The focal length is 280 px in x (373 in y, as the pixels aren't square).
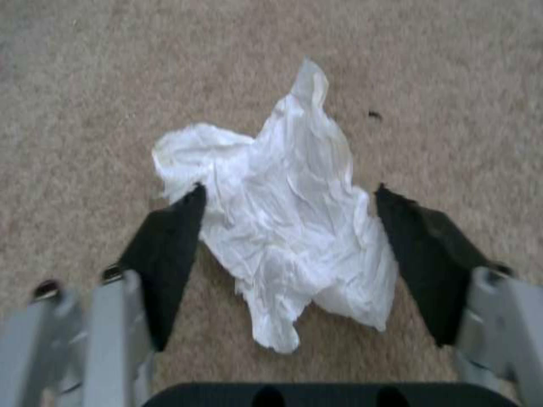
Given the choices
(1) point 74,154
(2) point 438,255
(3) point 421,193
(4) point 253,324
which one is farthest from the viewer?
(1) point 74,154

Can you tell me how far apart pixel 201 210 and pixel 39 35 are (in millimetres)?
207

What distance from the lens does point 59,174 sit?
0.161 metres

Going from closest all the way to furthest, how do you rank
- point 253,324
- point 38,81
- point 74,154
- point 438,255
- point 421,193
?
point 438,255, point 253,324, point 421,193, point 74,154, point 38,81

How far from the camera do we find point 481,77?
0.164 m

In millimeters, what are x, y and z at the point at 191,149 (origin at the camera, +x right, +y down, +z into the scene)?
(-42, -22, 143)

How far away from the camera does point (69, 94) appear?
187 millimetres

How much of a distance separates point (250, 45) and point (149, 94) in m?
0.072

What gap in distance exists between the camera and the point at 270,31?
0.626 feet

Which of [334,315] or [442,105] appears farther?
[442,105]

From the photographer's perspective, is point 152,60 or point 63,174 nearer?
point 63,174

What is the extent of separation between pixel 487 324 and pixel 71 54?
268 millimetres

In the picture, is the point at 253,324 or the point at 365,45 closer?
the point at 253,324

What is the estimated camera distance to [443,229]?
3.64 inches

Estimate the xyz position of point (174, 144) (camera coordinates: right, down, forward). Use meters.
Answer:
(-0.051, -0.023, 0.142)

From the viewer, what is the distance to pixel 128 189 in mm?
152

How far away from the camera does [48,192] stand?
0.514ft

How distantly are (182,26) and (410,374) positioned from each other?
0.706ft

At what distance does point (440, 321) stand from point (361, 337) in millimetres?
41

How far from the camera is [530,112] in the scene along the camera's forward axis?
0.498 ft

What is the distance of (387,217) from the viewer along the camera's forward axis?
0.117m

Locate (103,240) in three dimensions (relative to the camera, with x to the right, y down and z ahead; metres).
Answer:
(-0.088, 0.014, 0.141)

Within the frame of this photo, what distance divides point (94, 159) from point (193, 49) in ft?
0.277
